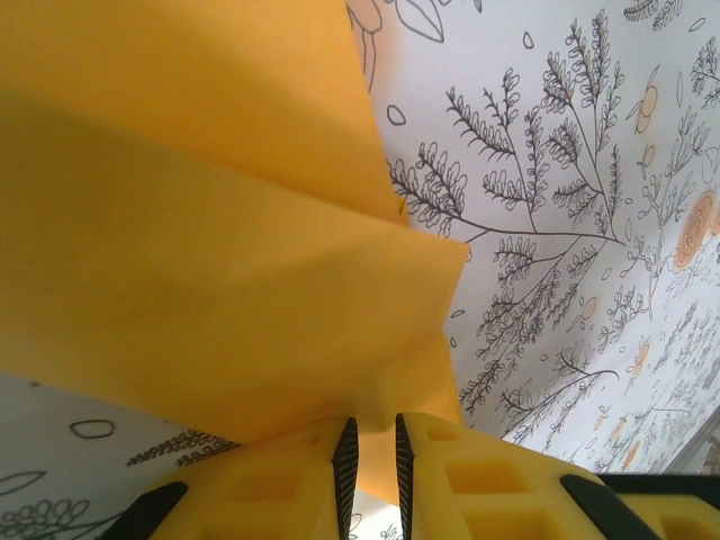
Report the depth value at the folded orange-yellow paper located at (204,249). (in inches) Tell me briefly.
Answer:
The folded orange-yellow paper located at (204,249) appears at a camera distance of 2.3 inches.
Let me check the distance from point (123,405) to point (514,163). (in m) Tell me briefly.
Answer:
The straight-line distance between point (123,405) and point (514,163) is 0.090 metres.
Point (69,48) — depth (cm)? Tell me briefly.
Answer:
The estimated depth of point (69,48) from the camera is 4.5 centimetres.
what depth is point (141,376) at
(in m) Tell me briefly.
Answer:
In camera coordinates, point (141,376) has a depth of 0.061 metres.
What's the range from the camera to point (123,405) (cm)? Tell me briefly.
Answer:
Relative to the camera, point (123,405) sits at a depth of 6.1 centimetres.
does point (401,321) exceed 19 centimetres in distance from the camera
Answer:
No.
